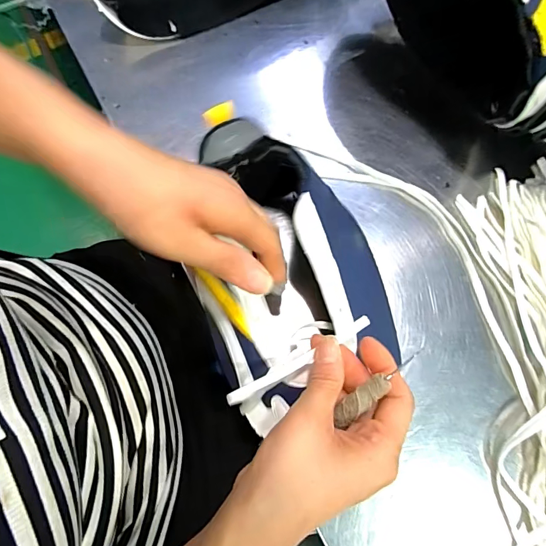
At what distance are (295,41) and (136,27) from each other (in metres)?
0.157

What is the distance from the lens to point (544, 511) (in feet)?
0.912

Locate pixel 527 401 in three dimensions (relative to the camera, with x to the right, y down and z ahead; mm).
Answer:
(192, 97, 306)

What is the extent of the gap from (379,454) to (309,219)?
0.147 meters

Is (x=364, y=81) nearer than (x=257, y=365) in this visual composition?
No

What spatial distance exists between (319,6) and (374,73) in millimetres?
96

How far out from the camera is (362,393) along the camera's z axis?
23.4cm

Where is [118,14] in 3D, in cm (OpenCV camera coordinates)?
(-14.6, -24.5, 39.0)

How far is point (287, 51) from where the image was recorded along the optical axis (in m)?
0.409

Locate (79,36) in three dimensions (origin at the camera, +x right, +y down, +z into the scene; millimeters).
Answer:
(-195, -237, 413)

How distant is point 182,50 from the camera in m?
0.412

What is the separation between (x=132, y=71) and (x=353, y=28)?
0.779ft

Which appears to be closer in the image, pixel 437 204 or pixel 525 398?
pixel 525 398

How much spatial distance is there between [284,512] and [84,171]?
194mm

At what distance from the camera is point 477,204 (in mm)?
351

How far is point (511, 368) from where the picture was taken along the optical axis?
317 millimetres

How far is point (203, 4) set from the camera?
412mm

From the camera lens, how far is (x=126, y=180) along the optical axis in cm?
20.5

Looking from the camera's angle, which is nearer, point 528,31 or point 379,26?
point 528,31

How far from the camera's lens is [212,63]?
407 mm

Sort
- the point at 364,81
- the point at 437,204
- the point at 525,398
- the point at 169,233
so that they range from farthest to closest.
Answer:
the point at 364,81
the point at 437,204
the point at 525,398
the point at 169,233

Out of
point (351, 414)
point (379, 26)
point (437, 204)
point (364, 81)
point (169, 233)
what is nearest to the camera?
point (169, 233)

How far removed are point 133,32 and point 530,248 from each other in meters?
0.412
